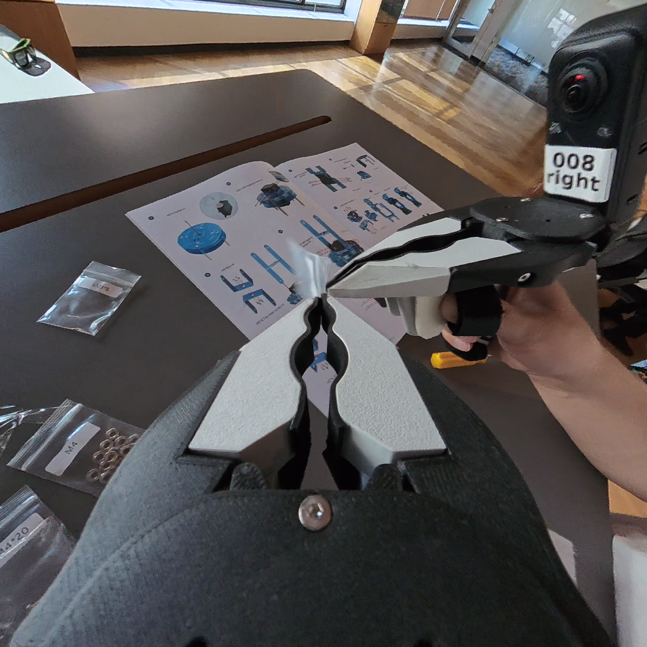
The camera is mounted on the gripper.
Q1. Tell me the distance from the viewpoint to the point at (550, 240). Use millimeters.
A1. 143 mm.

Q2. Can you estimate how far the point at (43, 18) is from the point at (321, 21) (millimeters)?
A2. 3827 mm.

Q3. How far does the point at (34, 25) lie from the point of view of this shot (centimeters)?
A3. 173.7 cm.

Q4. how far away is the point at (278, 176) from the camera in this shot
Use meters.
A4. 0.356 m.

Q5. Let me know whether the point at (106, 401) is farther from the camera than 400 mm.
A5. No.

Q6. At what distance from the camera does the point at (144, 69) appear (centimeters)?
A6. 246.2 cm.

